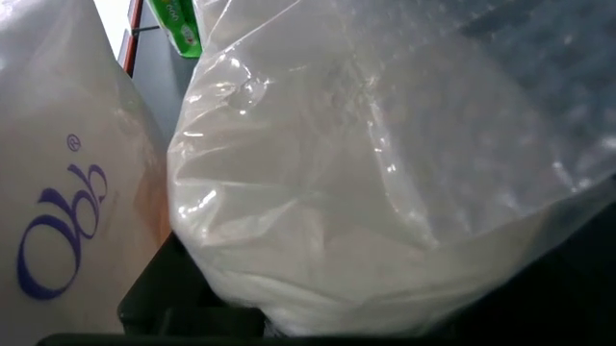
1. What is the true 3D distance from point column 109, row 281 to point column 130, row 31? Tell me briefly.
approx 405 mm
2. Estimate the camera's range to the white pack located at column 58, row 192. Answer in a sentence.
The camera is 104 mm from the white pack located at column 58, row 192.
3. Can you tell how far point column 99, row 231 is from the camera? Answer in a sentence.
I'd estimate 121 mm.
